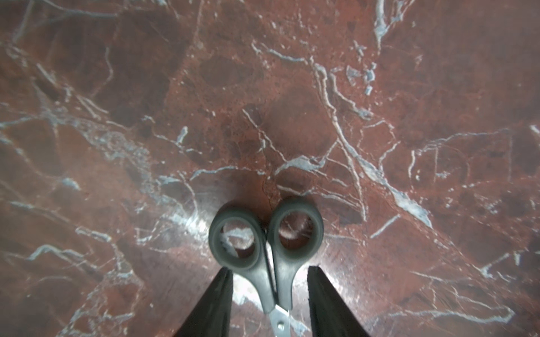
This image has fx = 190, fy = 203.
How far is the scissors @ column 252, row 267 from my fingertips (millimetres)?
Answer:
15 mm.
